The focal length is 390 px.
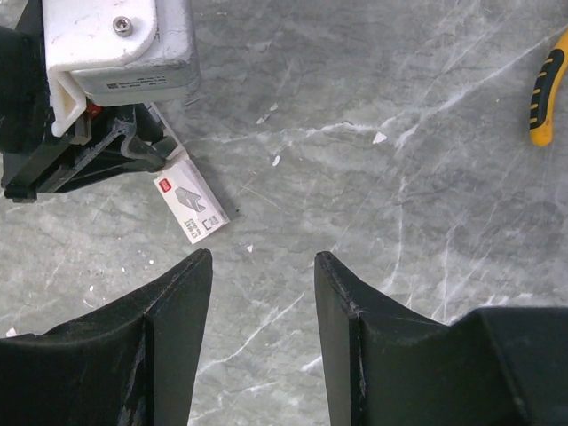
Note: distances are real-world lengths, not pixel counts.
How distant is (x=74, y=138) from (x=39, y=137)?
0.053 feet

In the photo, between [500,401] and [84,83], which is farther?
[84,83]

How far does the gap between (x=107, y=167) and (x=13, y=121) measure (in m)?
0.08

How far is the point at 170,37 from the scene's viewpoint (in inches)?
4.70

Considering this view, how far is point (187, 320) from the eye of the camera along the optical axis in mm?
109

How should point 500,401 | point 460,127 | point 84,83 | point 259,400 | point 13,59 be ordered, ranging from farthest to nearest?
point 259,400
point 460,127
point 13,59
point 84,83
point 500,401

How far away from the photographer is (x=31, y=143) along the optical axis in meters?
0.17

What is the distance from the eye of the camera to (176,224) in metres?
0.29

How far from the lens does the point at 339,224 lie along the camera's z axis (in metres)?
0.28

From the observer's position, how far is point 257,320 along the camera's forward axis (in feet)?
0.95

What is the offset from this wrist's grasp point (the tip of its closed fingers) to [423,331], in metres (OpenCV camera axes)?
(0.034, 0.003, -0.079)

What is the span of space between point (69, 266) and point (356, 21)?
28.9 centimetres

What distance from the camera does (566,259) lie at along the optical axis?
26.3cm

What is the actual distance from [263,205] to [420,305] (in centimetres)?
13.4

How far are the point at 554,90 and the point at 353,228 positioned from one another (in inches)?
6.07

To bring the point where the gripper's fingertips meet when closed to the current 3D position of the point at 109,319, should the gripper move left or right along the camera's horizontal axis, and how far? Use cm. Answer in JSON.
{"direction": "left", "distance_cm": 2.9}

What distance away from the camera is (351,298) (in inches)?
3.68

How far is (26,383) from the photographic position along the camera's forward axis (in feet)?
0.15

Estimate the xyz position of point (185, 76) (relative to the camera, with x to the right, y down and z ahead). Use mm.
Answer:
(-33, -46, 129)

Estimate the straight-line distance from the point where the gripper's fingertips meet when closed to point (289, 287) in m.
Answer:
0.14

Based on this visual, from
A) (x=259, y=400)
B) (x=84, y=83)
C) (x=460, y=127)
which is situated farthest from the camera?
(x=259, y=400)

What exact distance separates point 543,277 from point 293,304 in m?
0.17

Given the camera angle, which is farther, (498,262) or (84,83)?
(498,262)

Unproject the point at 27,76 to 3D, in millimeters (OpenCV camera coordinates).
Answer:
(-110, -58, 161)

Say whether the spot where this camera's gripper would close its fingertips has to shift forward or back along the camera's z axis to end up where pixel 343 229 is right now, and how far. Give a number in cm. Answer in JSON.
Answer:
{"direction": "forward", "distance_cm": 13.1}

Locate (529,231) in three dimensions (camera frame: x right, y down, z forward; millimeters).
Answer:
(168, 12, 265)
